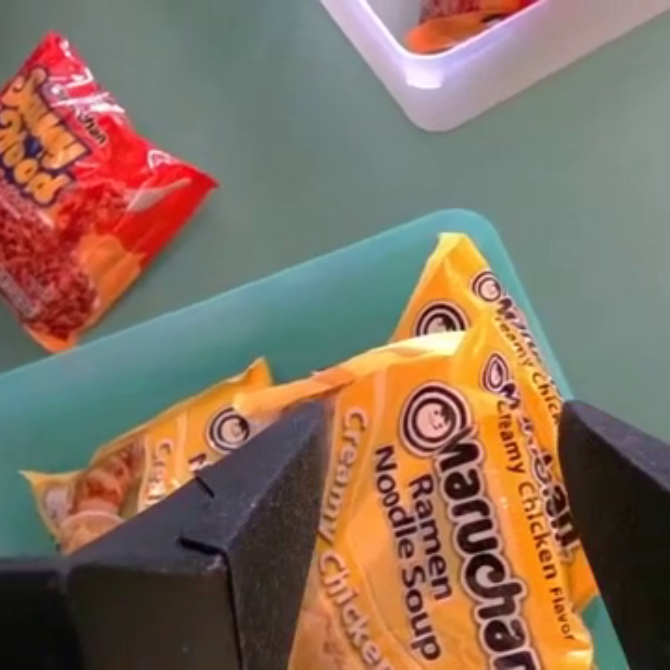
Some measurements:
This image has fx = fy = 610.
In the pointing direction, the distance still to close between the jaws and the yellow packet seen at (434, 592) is 5.0 cm.
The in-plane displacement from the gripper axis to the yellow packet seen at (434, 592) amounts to 0.1 cm to the right and 8.4 cm down.
